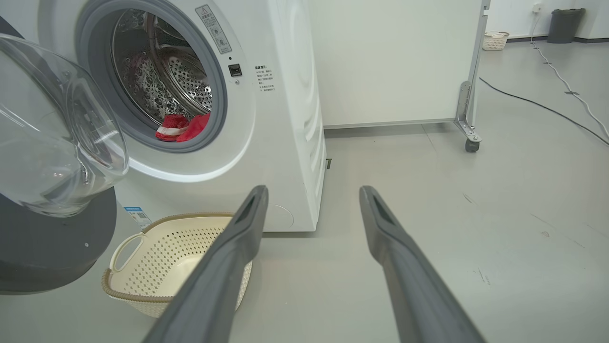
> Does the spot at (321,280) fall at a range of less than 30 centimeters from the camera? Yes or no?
No
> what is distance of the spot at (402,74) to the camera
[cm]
Around 91 centimeters
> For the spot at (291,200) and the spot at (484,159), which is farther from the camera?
The spot at (484,159)
